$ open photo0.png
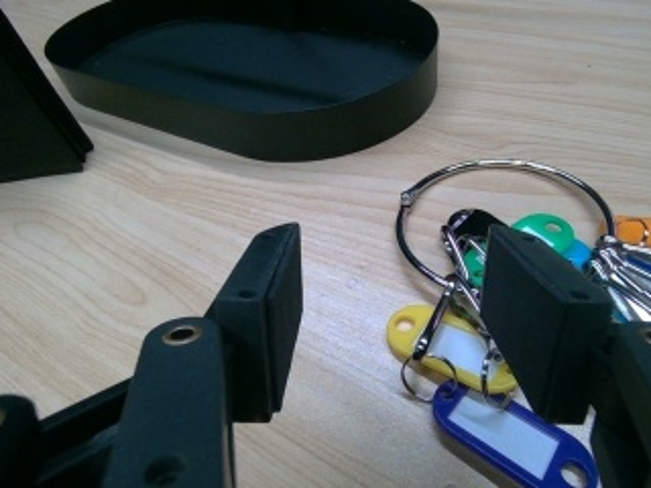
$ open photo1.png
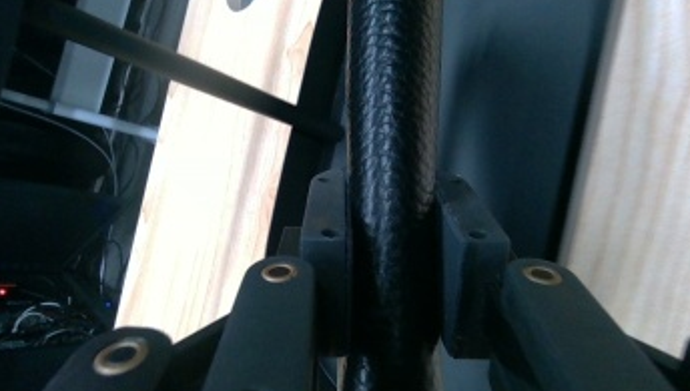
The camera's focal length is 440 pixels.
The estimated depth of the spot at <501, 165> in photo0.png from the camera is 208 mm.
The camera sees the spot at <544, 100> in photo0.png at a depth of 239 mm.
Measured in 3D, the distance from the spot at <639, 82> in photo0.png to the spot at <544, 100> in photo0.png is 58 mm.
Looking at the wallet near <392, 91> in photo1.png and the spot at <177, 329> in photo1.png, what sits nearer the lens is the wallet near <392, 91> in photo1.png.
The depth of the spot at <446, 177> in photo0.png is 209 mm.
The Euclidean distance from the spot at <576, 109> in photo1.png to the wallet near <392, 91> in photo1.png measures 141 mm.
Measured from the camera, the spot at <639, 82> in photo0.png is 238 mm away.
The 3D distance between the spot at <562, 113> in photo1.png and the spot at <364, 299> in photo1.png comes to 156 mm.
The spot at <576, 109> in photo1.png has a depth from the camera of 194 mm.
